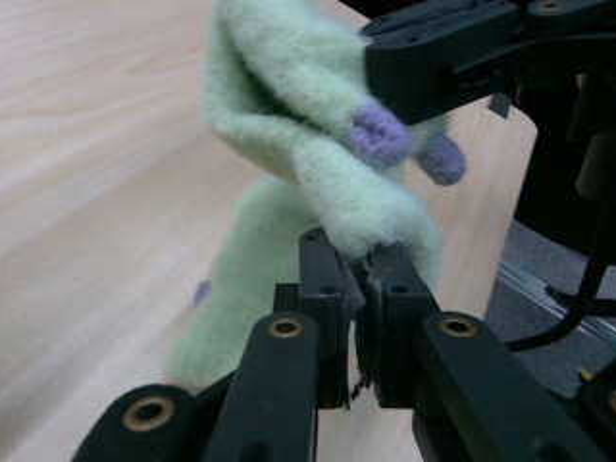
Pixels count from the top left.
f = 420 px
Looking through the camera, the cloth near 289,87 is about ten centimetres away.
Measured from the camera, the farther of the surface at 287,49 and the surface at 56,133 is the surface at 56,133.
The distance from the camera to the surface at 99,372 is fifteen centimetres.
Measured from the camera, the surface at 387,158 is nine centimetres away.
Comparing the surface at 6,174 with the surface at 387,93, the object at greater depth is the surface at 6,174.
The surface at 591,58 lies at roughly ten centimetres from the camera.
The actual distance between the surface at 56,133 and the cloth near 289,87 is close to sixteen centimetres.
